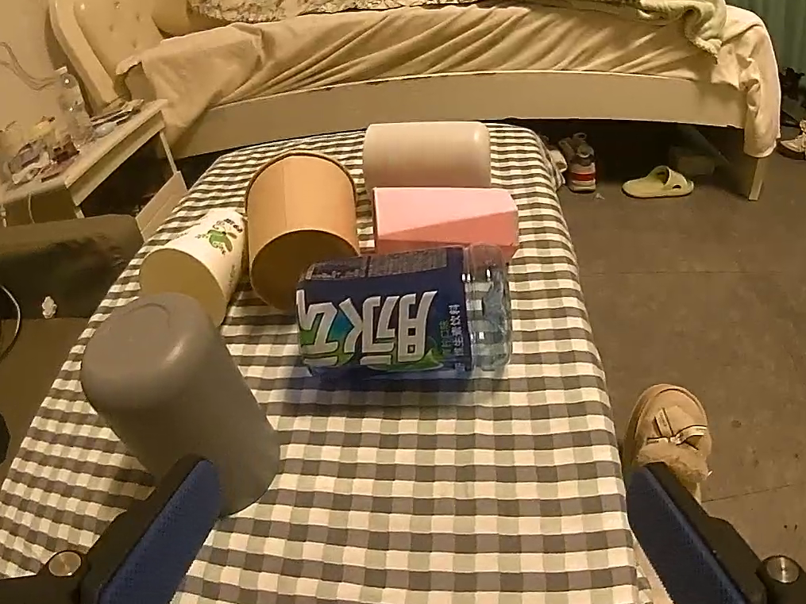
From where the picture was taken, the white paper cup near x=202, y=265 is about 291 millimetres away.
Of the blue bottle near x=418, y=312 and the pink box near x=414, y=218, the camera is closer to the blue bottle.
The estimated width of the blue bottle near x=418, y=312 is 63 millimetres.
Tip to tip, the blue bottle near x=418, y=312 measures about 106 millimetres.
